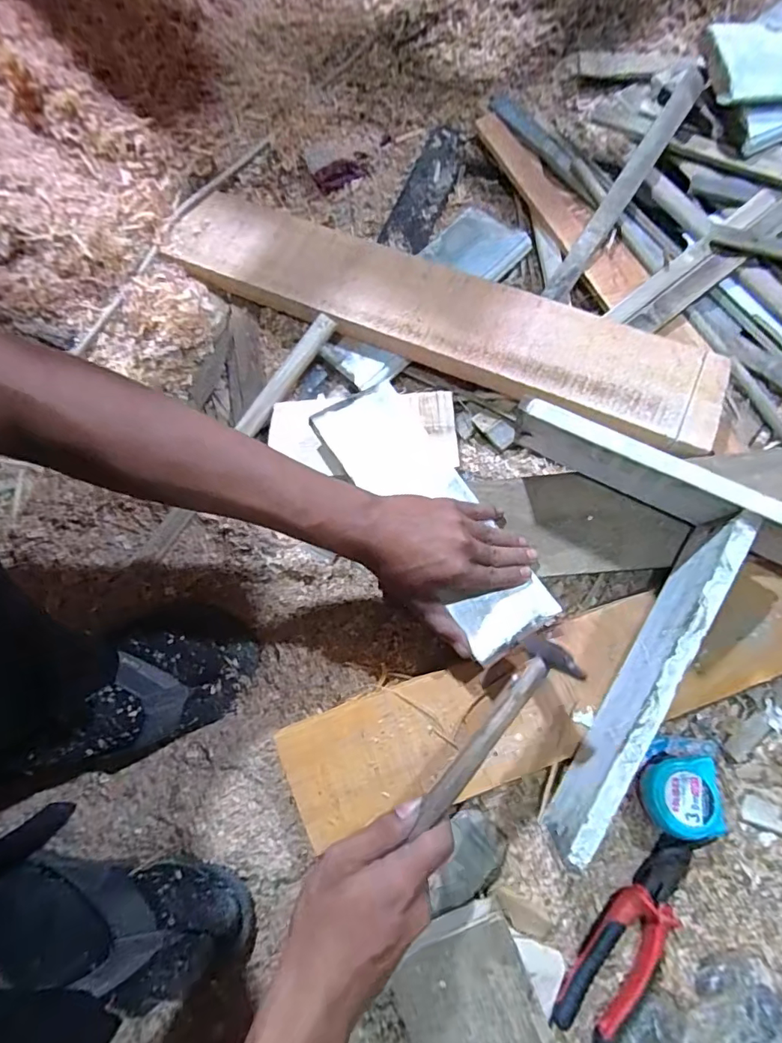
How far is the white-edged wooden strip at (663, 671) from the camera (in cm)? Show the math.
Endpoints: (740, 515), (564, 861)
True span ≈ 28.7 cm
Span in pixels = √((740 − 564)² + (861 − 515)²) = 388 px
Focal length ≈ 500 px
Depth = focal length × true span / span in pixels = 500 × 28.7 / 388 = 37.0 cm
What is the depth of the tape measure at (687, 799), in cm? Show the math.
Endpoints: (640, 799), (721, 799)
True span ≈ 6.7 cm
Span in pixels = 721 − 640 = 81 px
Depth = focal length × true span / span in pixels = 500 × 6.7 / 81 = 41.4 cm
